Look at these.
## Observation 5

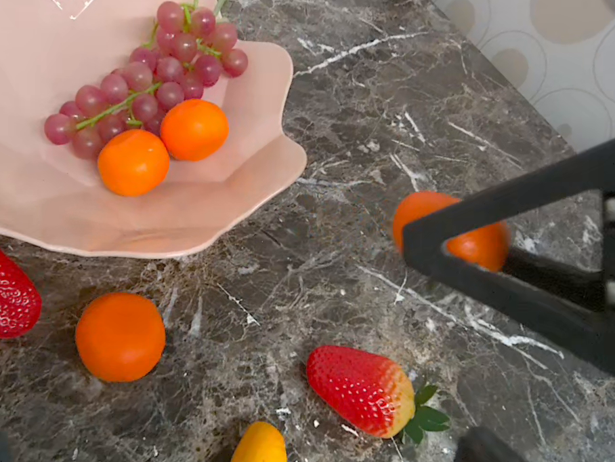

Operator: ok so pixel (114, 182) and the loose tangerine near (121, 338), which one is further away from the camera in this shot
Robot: Pixel (114, 182).
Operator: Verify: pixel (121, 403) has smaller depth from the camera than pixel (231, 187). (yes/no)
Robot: Yes.
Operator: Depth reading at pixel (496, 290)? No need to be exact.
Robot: 165 millimetres.
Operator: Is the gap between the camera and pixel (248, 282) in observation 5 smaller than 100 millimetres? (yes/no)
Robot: No.
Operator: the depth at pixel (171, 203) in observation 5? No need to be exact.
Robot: 269 millimetres.
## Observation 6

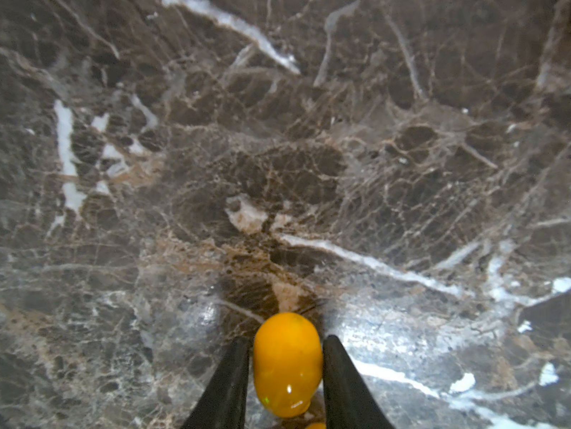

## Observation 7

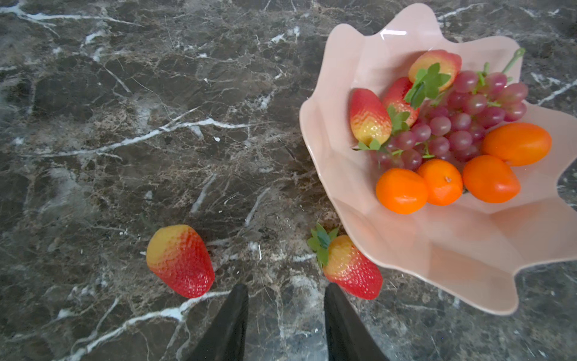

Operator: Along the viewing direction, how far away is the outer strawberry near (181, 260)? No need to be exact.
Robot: 158 millimetres.
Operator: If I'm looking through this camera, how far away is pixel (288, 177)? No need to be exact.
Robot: 214 millimetres.
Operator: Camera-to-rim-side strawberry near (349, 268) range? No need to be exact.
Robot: 166 millimetres.
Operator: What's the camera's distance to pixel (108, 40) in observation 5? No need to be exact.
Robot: 313 millimetres.
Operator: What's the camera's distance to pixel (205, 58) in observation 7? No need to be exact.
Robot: 244 millimetres.
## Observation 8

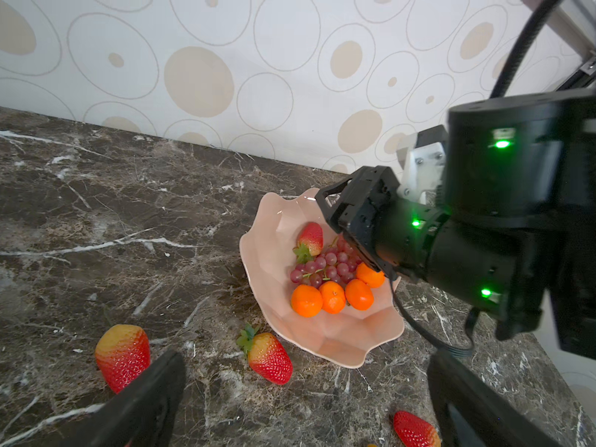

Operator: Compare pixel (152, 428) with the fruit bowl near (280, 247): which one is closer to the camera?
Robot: Pixel (152, 428).
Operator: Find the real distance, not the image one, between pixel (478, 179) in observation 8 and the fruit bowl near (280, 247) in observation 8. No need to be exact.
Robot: 293 millimetres.
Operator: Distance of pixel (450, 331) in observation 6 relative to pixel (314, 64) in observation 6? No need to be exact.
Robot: 119 millimetres.
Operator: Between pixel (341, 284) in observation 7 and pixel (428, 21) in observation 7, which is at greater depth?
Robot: Pixel (428, 21) in observation 7.
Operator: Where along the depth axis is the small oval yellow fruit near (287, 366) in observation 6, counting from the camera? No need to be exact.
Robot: 82 millimetres.
